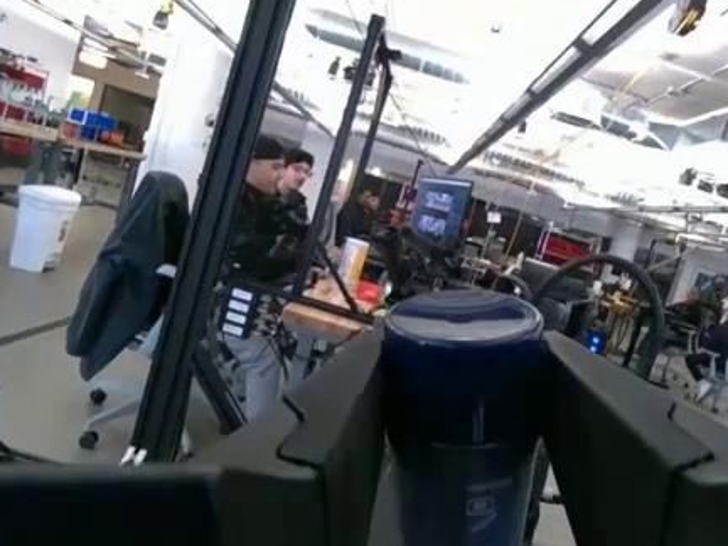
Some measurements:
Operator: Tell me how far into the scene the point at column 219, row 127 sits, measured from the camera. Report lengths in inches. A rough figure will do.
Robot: around 22 in
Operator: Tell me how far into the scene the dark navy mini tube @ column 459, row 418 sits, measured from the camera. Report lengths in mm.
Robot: around 93 mm
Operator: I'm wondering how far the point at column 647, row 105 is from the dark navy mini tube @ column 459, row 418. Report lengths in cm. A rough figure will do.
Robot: around 576 cm
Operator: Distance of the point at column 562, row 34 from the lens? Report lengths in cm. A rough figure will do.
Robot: around 412 cm
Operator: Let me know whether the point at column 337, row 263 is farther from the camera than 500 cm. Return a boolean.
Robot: false
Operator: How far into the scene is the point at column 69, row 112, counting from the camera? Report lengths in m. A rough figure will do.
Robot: around 5.16 m
